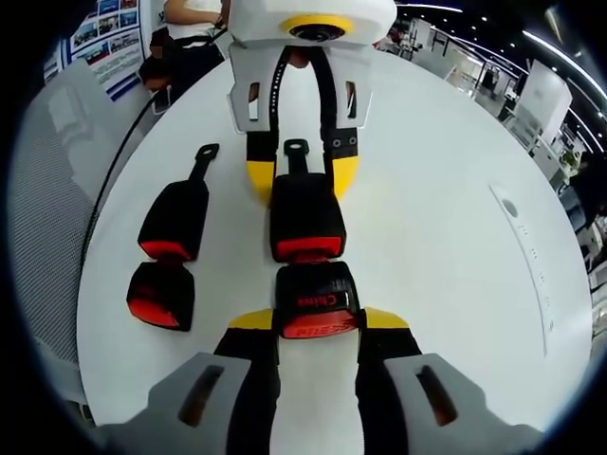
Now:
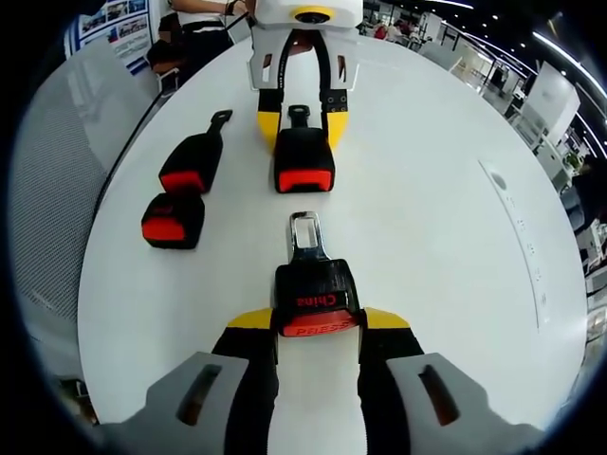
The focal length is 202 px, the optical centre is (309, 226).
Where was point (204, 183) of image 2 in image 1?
[189, 252]
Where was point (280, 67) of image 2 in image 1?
[271, 100]
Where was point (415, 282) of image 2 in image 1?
[429, 349]
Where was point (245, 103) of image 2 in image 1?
[232, 135]
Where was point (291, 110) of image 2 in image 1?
[287, 146]
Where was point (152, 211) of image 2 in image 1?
[136, 289]
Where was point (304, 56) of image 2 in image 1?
[299, 70]
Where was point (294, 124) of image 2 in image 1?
[292, 167]
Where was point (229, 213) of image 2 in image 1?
[223, 287]
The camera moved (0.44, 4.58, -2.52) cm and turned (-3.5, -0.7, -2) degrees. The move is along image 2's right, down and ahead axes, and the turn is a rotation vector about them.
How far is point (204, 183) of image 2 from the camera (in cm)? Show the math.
Same point in image 1: (189, 252)
Lens distortion: too large to triangulate
Depth by eye ≈ 15.7 cm
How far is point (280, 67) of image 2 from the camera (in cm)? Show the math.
Same point in image 1: (271, 100)
Lens distortion: too large to triangulate
Depth by eye ≈ 13.6 cm
